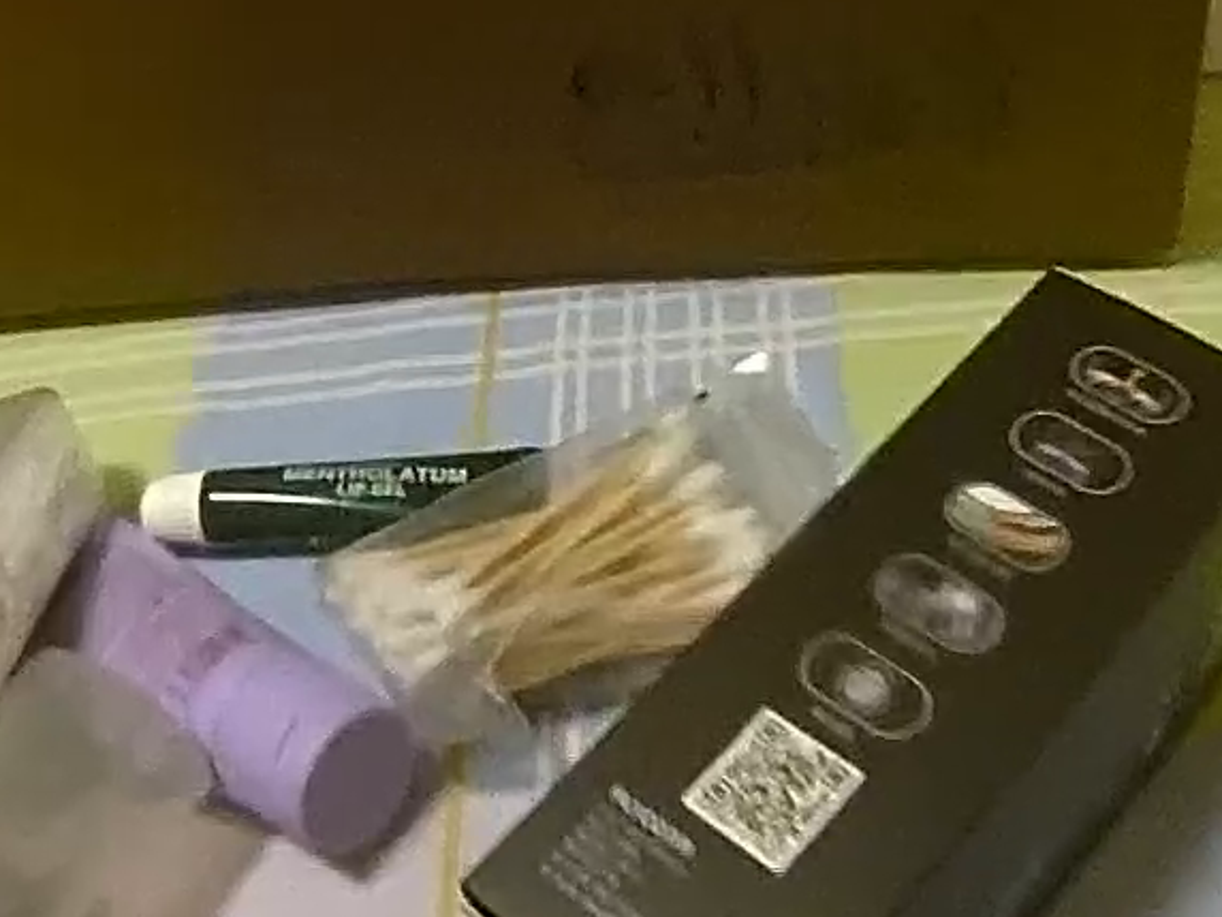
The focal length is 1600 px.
farther object (the purple tube @ (308, 751) | the black carton @ (759, 896)): the purple tube
object width the purple tube @ (308, 751): 24 mm
